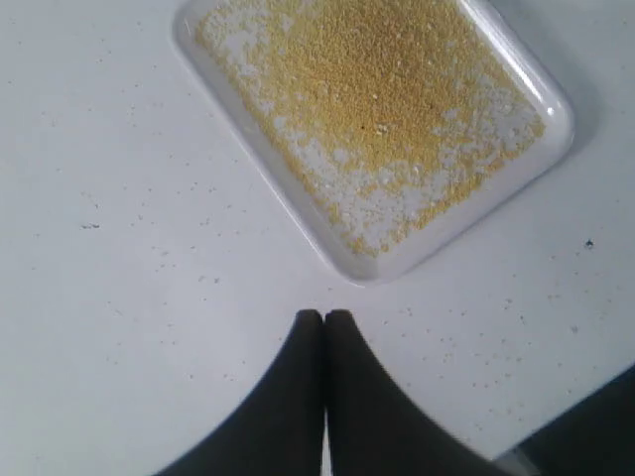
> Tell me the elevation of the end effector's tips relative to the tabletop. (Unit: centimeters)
22.8
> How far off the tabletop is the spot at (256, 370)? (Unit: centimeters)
0.0
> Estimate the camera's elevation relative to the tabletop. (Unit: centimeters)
34.8
